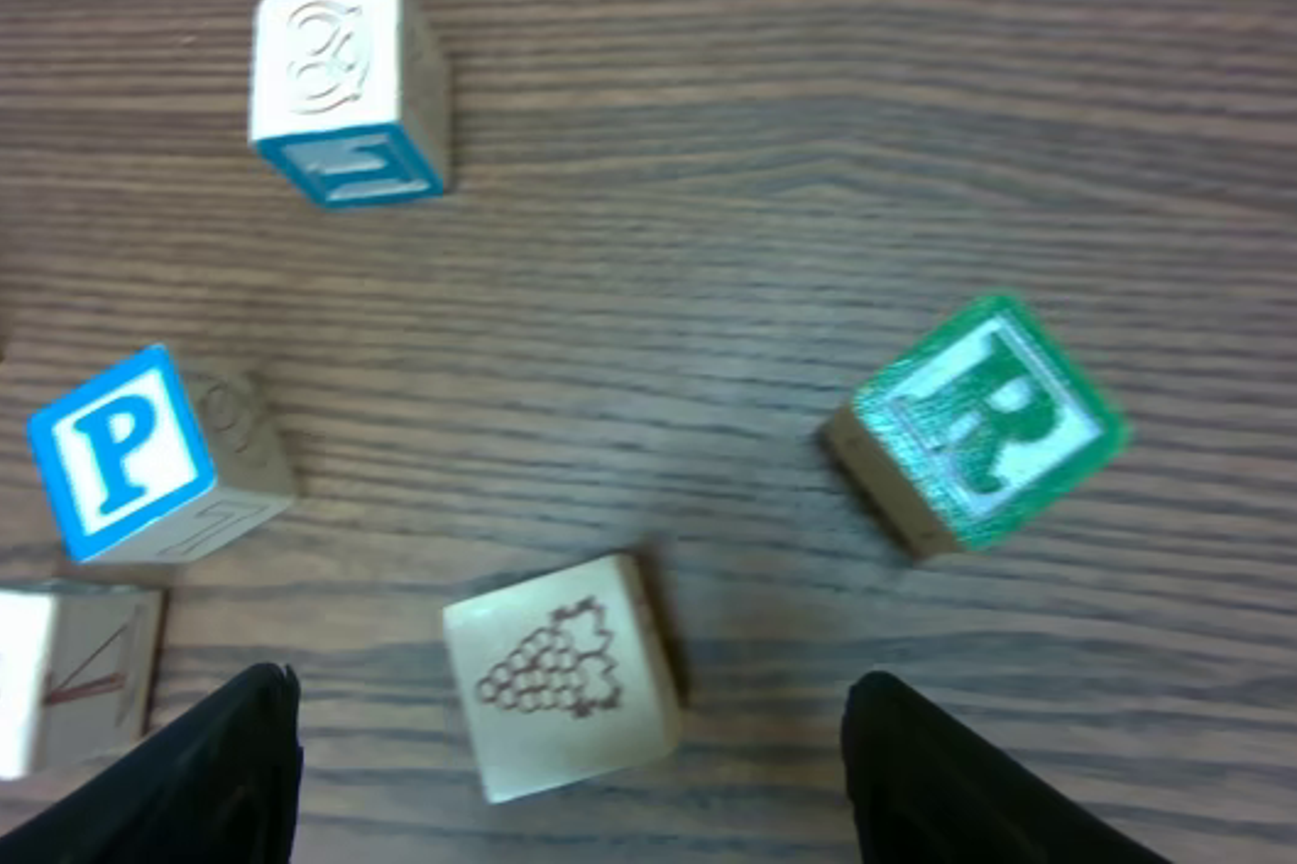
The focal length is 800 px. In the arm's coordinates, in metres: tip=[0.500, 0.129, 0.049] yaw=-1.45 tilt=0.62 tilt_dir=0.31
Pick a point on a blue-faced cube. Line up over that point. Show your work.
Blue-faced cube: pixel (351, 113)
Where the gripper would land: (612, 684)
Gap right in the image ≈ -0.047 m
Gap up in the image ≈ 0.096 m
Image right, in the arm's axes = (cos(yaw), sin(yaw)) = (cos(-1.45), sin(-1.45)) = (0.121, -0.993)
Image up, in the arm's axes = (-sin(yaw), cos(yaw)) = (0.993, 0.121)
Move = gap right × image right + gap up × image up = -0.047 × (0.121, -0.993) + 0.096 × (0.993, 0.121) = (0.090, 0.058) m
Target = tip + move = (0.500, 0.129) + (0.090, 0.058) = (0.590, 0.187) m
Length of the move = √(0.090² + 0.058²) = 0.107 m
Already lined up (within 0.02 m)? 0.107 ≥ 0.02, so no
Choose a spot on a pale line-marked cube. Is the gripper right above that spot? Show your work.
Pale line-marked cube: pixel (554, 640)
Where the gripper would land: (612, 684)
Gap right in the image ≈ -0.009 m
Gap up in the image ≈ 0.006 m
Image right, in the arm's axes = (cos(yaw), sin(yaw)) = (cos(-1.45), sin(-1.45)) = (0.121, -0.993)
Image up, in the arm's axes = (-sin(yaw), cos(yaw)) = (0.993, 0.121)
Move = gap right × image right + gap up × image up = -0.009 × (0.121, -0.993) + 0.006 × (0.993, 0.121) = (0.005, 0.010) m
Target = tip + move = (0.500, 0.129) + (0.005, 0.010) = (0.505, 0.139) m
Length of the move = √(0.005² + 0.010²) = 0.011 m
Lined up (within 0.02 m)? 0.011 < 0.02, so yes
